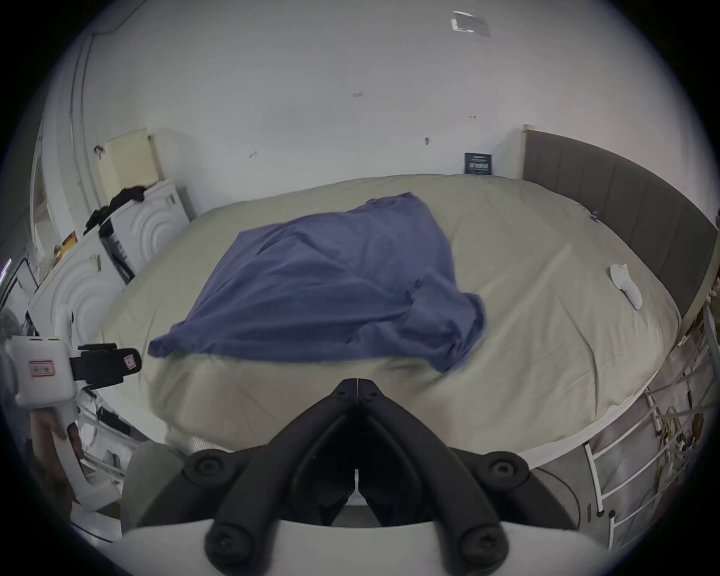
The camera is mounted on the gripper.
Depth to pixel (334,413), please. (in centimeters) Leave out the unit. 7.6
Depth to pixel (464,291), please. (in centimeters) Leave out the unit. 32.5
Depth to pixel (291,332), please. (in centimeters) Leave out the unit. 29.0
Depth to pixel (406,418), please. (in centimeters) Leave out the unit. 7.1
Depth to pixel (410,350), please. (in centimeters) Leave out the unit. 24.0
Depth to pixel (527,242), please. (in centimeters) Leave out the unit. 40.2
I need to know: is pixel (200,260) over 25cm from the camera? Return a boolean. True
Kindly provide the distance between pixel (334,413) and pixel (200,260). (in centimeters) Leave out the unit. 70.4
